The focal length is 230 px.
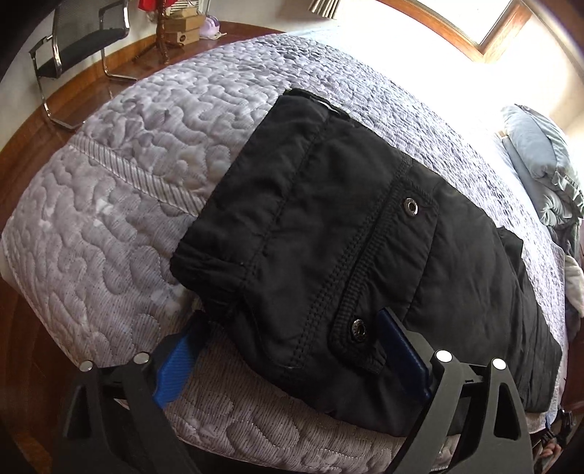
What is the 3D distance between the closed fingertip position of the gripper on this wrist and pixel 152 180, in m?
0.133

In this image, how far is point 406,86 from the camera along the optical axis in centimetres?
51.6

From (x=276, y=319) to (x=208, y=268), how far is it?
33 millimetres

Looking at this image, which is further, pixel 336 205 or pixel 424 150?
pixel 424 150

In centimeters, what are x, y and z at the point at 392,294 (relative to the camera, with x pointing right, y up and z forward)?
(5.5, -2.6, 11.0)

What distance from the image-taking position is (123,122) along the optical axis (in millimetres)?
137

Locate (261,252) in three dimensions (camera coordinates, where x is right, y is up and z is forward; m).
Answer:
(-0.012, -0.003, 0.091)

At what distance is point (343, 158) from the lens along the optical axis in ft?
0.390

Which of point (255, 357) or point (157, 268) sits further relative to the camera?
point (157, 268)

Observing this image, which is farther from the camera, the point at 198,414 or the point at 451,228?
the point at 451,228

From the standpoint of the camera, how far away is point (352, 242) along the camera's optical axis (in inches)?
4.37

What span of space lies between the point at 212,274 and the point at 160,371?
44 millimetres

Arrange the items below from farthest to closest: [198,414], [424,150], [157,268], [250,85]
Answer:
[424,150], [250,85], [157,268], [198,414]

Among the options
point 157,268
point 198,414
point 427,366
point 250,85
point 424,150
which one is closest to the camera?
point 427,366

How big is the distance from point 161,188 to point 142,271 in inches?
2.48

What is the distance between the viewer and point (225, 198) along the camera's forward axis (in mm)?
101

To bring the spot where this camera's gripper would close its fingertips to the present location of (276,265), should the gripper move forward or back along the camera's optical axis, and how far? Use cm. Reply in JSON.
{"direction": "back", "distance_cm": 3.8}

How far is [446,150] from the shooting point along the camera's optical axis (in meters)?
0.354

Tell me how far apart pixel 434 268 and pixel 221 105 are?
8.59 inches

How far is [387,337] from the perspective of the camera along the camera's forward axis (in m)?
0.092

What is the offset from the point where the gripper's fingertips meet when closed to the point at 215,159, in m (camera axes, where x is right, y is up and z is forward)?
(-0.055, 0.098, 0.018)

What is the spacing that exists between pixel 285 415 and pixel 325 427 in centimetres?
2.8

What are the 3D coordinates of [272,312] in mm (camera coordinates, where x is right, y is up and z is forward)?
(-7, -25, 81)

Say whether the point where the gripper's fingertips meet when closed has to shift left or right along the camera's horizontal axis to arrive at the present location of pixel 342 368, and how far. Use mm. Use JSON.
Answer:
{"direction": "right", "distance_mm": 24}

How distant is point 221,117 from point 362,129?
0.388 ft

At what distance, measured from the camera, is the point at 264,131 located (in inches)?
4.58

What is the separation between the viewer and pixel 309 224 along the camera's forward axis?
0.353 feet
